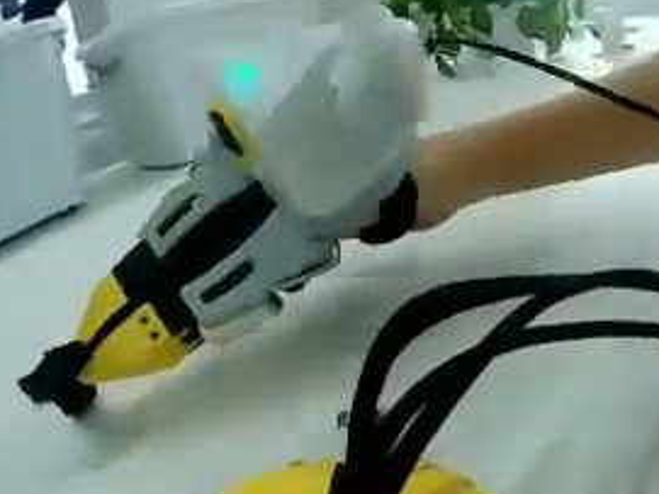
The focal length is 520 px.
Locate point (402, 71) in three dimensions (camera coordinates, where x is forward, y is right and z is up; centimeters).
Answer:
(15.8, 2.3, 5.7)

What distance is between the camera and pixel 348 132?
170mm

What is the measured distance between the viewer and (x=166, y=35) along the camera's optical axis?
674 millimetres

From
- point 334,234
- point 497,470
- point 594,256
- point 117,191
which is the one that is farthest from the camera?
point 117,191

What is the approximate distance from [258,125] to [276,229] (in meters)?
0.060

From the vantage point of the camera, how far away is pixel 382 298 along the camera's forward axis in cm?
27.9

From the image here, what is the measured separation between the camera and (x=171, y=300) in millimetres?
215

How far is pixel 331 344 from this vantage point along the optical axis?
0.827 feet

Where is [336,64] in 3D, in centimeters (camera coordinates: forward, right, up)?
(15.9, 0.2, 5.9)

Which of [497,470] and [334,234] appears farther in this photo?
[334,234]

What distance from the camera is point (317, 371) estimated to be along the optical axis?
9.23 inches

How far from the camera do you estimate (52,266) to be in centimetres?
48.6

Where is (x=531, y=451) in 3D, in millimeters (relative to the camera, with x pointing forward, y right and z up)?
(158, 68, -72)

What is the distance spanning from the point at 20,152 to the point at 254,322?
584mm

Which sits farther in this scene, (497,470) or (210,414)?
(210,414)

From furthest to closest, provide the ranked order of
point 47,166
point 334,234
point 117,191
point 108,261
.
point 117,191, point 47,166, point 108,261, point 334,234

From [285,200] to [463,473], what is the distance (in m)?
0.118

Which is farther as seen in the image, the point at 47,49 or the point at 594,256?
the point at 47,49

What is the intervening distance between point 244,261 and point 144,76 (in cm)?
59.8

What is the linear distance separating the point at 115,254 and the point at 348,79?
15.05 inches

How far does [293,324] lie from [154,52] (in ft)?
1.845

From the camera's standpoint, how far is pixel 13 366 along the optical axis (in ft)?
0.993

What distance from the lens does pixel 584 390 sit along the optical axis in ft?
0.569
